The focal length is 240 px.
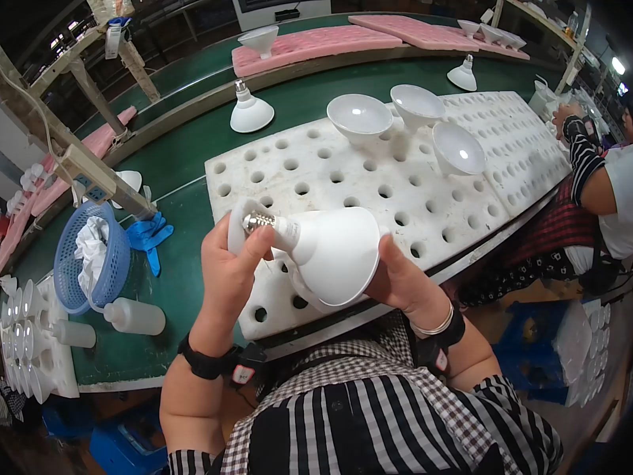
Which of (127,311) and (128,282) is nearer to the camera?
(127,311)

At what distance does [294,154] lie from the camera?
46.0 cm

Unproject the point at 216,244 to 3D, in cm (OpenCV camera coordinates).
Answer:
(-9.7, 0.7, 22.2)

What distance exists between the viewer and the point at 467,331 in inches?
10.59

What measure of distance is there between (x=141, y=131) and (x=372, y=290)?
72.6cm

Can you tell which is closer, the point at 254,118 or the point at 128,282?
the point at 128,282

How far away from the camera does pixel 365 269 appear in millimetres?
232

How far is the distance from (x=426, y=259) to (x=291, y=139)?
1.152 feet

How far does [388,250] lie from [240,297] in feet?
0.486

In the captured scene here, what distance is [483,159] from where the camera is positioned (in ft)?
1.174

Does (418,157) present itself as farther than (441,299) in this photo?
Yes

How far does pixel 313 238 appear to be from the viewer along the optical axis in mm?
239

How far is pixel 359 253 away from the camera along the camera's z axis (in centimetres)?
22.9

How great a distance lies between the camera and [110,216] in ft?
1.186

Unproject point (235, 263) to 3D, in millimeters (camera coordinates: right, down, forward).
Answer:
(-74, 24, 213)

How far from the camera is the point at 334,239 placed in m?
0.234

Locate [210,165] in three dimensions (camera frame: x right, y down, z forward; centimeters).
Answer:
(-22.1, -15.3, 45.9)

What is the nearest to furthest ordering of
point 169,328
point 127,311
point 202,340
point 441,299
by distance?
point 202,340, point 441,299, point 127,311, point 169,328

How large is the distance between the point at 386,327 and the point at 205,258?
46.0 cm

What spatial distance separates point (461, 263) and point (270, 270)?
1.161ft

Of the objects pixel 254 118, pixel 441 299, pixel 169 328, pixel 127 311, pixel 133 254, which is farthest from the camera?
pixel 254 118

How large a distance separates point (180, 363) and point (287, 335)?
18.5 centimetres

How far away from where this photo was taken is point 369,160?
1.484 ft
